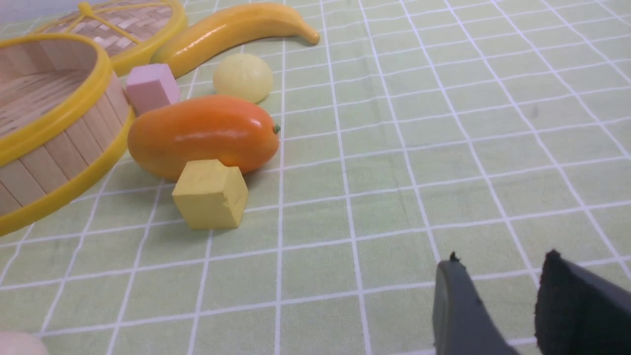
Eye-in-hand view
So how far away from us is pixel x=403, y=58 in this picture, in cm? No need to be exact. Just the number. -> 41
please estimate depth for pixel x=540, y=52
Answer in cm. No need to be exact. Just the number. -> 39
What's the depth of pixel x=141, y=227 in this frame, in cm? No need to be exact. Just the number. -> 30
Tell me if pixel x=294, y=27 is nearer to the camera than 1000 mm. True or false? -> True
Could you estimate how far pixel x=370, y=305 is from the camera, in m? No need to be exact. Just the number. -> 0.23
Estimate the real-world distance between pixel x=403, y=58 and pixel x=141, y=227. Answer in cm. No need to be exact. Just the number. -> 27
